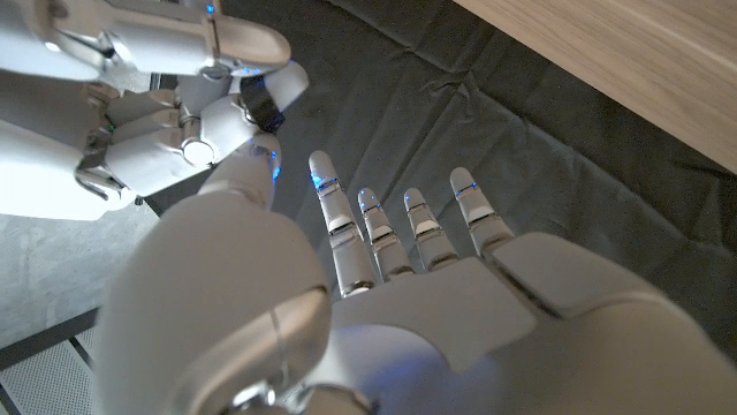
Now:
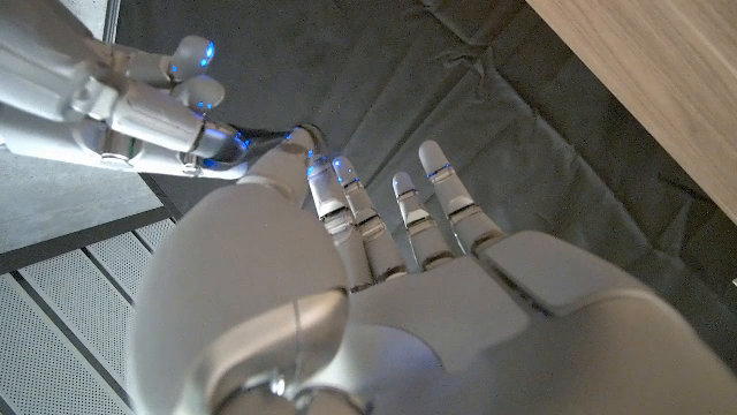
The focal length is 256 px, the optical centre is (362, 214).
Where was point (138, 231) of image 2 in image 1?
hidden
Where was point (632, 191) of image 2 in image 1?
[648, 182]
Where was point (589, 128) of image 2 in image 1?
[584, 126]
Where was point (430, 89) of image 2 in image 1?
[420, 117]
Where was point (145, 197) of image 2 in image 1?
hidden
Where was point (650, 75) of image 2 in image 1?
[622, 65]
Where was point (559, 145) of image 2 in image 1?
[556, 148]
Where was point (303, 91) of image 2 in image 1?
[308, 139]
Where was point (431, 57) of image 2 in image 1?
[417, 89]
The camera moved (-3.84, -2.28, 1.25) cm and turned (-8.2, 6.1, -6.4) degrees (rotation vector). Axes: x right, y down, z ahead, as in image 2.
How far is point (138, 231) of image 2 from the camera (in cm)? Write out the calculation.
In image 1: hidden, so can't triangulate
Depth ≈ 132.0 cm
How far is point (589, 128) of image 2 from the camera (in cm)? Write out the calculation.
In image 1: (584, 126)
Lens distortion: small, but non-square pixels can throw off triangulation
Depth ≈ 39.9 cm
